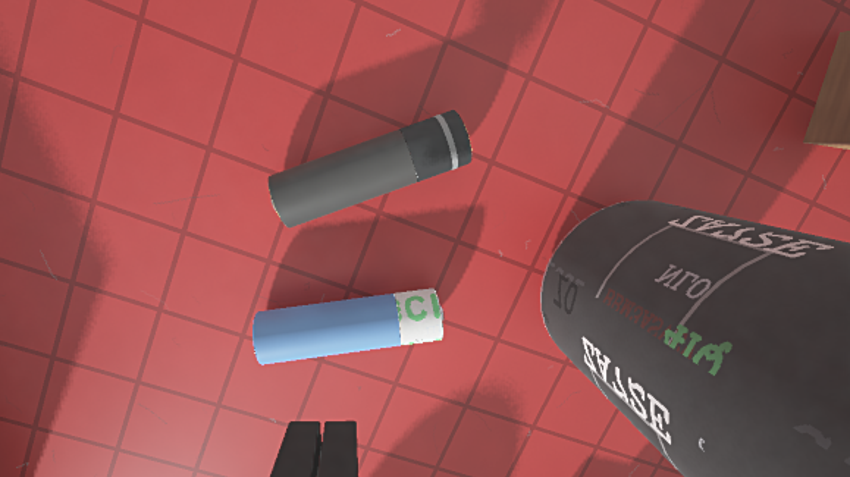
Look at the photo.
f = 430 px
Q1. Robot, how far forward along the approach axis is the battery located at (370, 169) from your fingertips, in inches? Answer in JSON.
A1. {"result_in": 1.3}

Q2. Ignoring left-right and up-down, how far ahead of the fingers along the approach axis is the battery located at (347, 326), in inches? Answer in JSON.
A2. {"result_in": 1.3}

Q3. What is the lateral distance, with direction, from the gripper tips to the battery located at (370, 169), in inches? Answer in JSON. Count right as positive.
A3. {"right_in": 0.4}

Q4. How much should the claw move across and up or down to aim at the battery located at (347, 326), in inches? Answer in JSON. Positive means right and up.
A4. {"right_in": 0.1, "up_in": 0.4}

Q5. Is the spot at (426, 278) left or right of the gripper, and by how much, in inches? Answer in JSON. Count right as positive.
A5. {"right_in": 1.0}

